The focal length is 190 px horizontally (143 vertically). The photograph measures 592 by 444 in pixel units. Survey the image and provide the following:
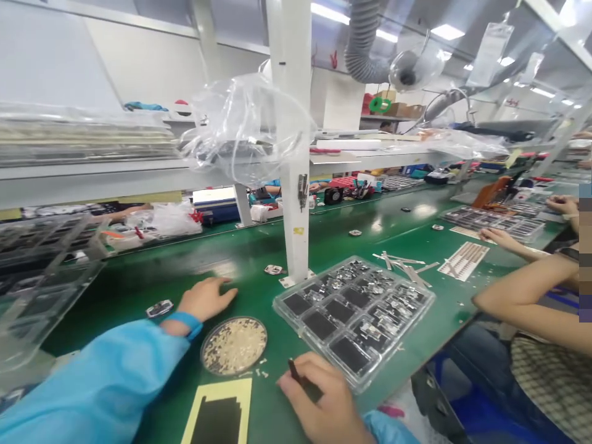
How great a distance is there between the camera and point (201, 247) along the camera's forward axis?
0.789 m

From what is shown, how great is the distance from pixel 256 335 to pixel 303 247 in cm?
24.4

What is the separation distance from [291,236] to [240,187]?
1.441 feet

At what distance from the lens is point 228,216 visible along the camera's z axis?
2.856ft

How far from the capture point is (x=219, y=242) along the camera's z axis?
0.822 metres

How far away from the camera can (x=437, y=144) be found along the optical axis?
1.699 ft

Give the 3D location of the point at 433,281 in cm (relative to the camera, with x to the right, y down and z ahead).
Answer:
(38.1, 21.6, 51.9)

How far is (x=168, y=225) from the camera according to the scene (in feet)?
2.444

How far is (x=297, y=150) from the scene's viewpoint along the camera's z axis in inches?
11.97

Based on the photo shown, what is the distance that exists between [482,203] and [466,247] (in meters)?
0.498

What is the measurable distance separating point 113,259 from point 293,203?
787 millimetres

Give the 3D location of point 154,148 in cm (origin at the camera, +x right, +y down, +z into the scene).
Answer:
(-17.8, -12.4, 24.7)

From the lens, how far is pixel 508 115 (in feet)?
4.801

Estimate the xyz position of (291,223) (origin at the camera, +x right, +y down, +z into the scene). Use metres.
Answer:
(-0.009, 0.005, 0.392)

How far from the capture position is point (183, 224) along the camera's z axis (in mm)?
759

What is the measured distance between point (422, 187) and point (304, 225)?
150.0cm

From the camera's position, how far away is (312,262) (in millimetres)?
643
